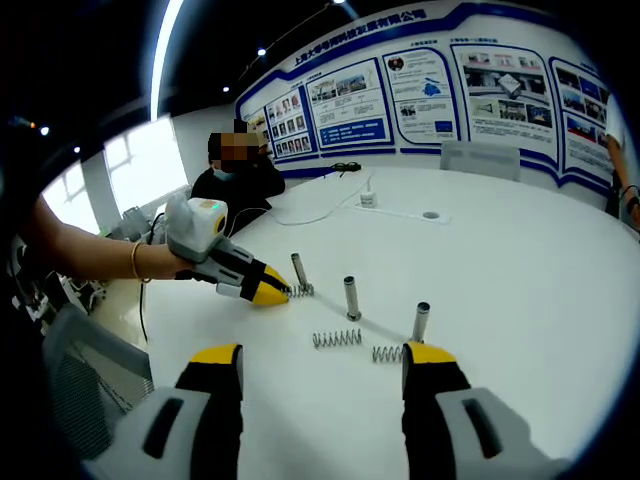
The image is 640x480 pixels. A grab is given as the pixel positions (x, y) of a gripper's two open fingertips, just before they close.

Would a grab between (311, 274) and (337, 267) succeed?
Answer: No

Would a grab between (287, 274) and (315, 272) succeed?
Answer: Yes

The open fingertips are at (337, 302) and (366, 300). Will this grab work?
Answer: Yes

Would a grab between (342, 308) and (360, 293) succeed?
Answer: Yes

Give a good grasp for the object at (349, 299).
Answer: [[339, 316], [361, 286]]

